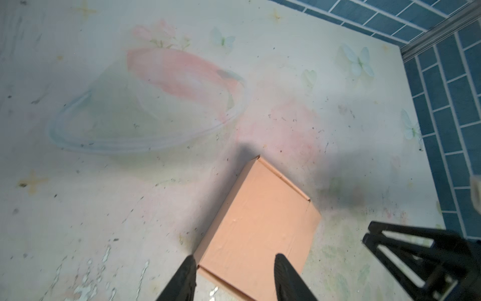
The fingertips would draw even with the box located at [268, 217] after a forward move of 11 centimeters.
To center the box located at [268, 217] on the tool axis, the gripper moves 5 centimeters to the right and 7 centimeters down.
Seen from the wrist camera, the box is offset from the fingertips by 5 centimeters to the right.
